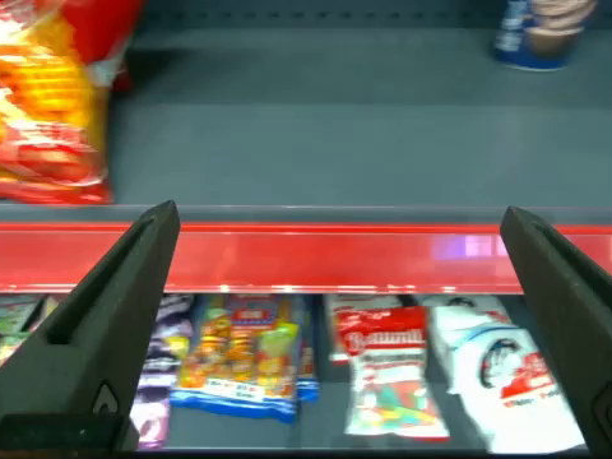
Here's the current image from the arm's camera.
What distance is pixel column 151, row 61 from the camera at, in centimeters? 36.7cm
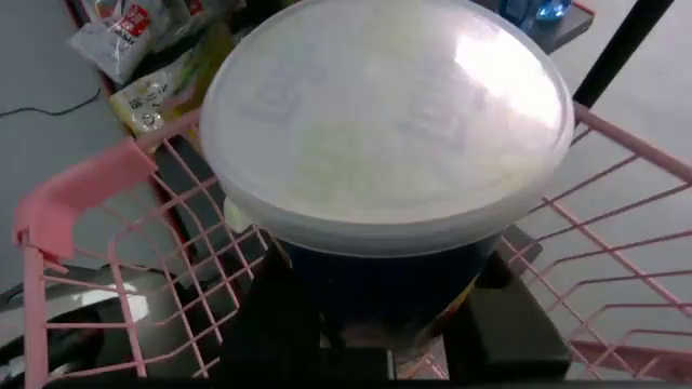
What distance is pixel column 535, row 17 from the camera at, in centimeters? 54.0cm
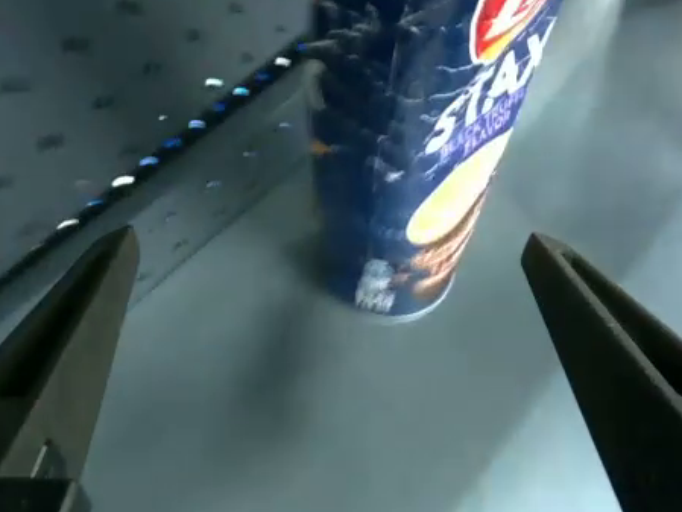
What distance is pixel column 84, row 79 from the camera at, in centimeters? 16.1cm
